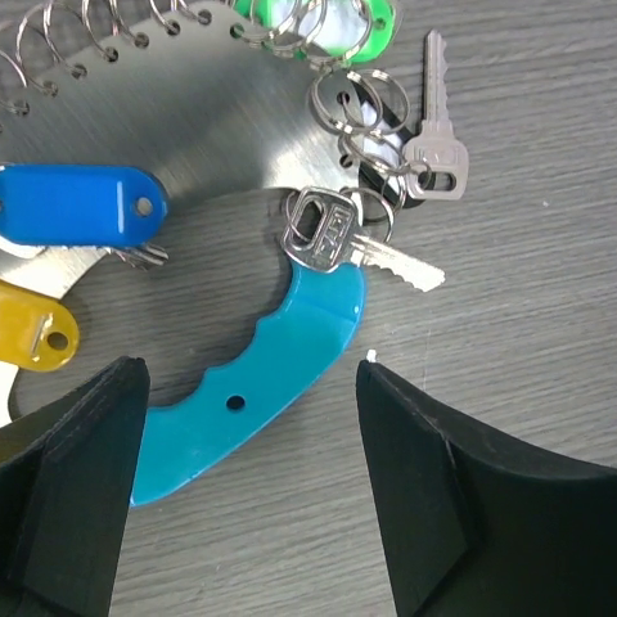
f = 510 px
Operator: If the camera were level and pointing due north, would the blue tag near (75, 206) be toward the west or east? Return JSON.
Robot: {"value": "west"}
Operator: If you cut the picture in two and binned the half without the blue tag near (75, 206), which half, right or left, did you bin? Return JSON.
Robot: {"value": "right"}
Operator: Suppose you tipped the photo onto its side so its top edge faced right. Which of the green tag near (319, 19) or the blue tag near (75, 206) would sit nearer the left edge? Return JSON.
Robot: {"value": "the blue tag"}
